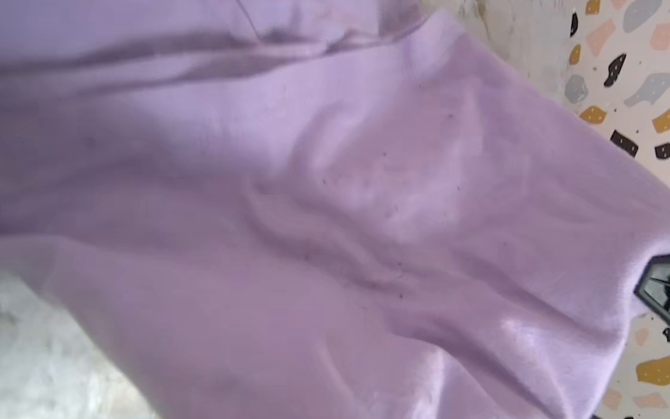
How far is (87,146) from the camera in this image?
13.6 cm

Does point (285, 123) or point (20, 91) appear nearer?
point (20, 91)

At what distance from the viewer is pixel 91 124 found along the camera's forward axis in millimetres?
136

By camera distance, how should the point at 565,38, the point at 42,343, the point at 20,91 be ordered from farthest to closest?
the point at 565,38, the point at 42,343, the point at 20,91

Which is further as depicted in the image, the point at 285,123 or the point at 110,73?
the point at 285,123

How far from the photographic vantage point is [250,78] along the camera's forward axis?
0.167 metres

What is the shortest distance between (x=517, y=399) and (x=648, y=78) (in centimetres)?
61.3

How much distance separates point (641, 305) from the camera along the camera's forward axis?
15.1cm

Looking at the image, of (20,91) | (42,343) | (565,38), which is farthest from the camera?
(565,38)

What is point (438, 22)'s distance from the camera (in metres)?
0.248

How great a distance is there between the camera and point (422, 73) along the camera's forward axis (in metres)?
0.233

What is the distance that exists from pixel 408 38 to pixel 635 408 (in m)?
0.645

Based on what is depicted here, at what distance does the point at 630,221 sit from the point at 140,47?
0.193 meters

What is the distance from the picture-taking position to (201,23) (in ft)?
0.534

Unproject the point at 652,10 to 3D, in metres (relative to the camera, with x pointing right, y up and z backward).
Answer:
(0.439, 0.254, -0.547)

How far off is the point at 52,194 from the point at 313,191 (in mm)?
93

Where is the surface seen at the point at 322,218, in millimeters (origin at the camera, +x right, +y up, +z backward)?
(-5, -5, -183)

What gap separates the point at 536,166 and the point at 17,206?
196 mm

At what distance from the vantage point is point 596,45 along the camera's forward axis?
59.4 cm

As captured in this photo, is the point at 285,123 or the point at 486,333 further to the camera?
the point at 285,123

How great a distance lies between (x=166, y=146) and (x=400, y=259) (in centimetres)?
10.7

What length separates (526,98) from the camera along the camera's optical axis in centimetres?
20.9

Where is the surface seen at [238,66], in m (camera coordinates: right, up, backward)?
(-0.036, 0.050, -0.169)
